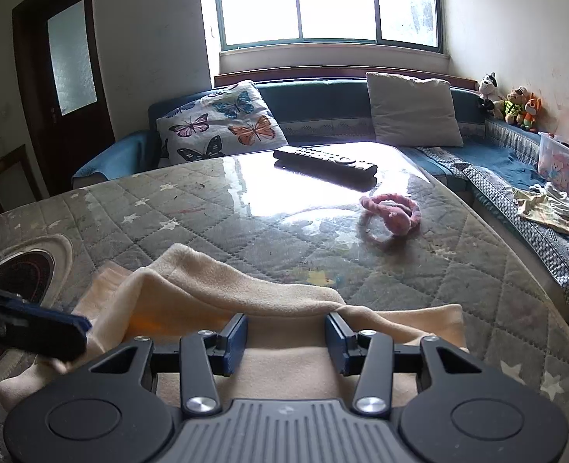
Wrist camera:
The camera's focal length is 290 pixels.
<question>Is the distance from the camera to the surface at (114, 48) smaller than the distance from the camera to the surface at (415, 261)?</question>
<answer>No</answer>
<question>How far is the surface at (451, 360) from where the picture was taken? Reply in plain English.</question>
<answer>I'd say 0.07m.</answer>
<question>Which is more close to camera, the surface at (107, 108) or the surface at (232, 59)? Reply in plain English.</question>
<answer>Going with the surface at (107, 108).</answer>
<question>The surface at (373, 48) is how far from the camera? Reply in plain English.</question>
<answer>The depth is 2.02m.</answer>
